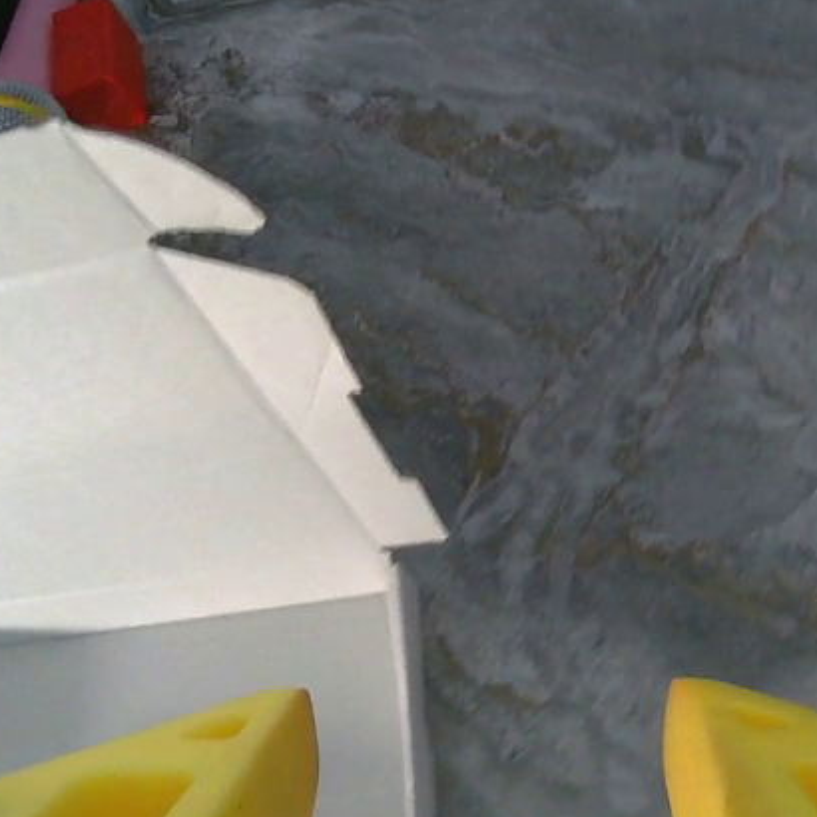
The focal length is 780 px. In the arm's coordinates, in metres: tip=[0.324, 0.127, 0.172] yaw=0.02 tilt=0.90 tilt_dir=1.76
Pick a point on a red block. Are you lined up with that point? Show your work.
Red block: at (96, 52)
Spot straight below the gripper: (598, 762)
Offset right in the picture ~ -0.205 m
Offset up in the picture ~ 0.305 m
Picture right, in the arm's axes = (cos(yaw), sin(yaw)) = (cos(0.02), sin(0.02)) = (1.000, 0.020)
Picture up, in the arm's axes = (-sin(yaw), cos(yaw)) = (-0.020, 1.000)
Move = offset right * picture right + offset up * picture up = -0.205 * (1.000, 0.020) + 0.305 * (-0.020, 1.000) = (-0.211, 0.301) m
New position = tip + move = (0.324, 0.127) + (-0.211, 0.301) = (0.113, 0.428) m
Distance to move = sqrt((-0.211)**2 + 0.301**2) = 0.368 m
Lined up (within 0.02 m)? 0.368 >= 0.02, so no
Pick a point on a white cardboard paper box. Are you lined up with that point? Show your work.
White cardboard paper box: at (128, 507)
Spot straight below the gripper: (598, 762)
Offset right in the picture ~ -0.115 m
Offset up in the picture ~ 0.063 m
Picture right, in the arm's axes = (cos(yaw), sin(yaw)) = (cos(0.02), sin(0.02)) = (1.000, 0.020)
Picture up, in the arm's axes = (-sin(yaw), cos(yaw)) = (-0.020, 1.000)
Move = offset right * picture right + offset up * picture up = -0.115 * (1.000, 0.020) + 0.063 * (-0.020, 1.000) = (-0.116, 0.061) m
New position = tip + move = (0.324, 0.127) + (-0.116, 0.061) = (0.208, 0.188) m
Distance to move = sqrt((-0.116)**2 + 0.061**2) = 0.131 m
Lined up (within 0.02 m)? 0.131 >= 0.02, so no
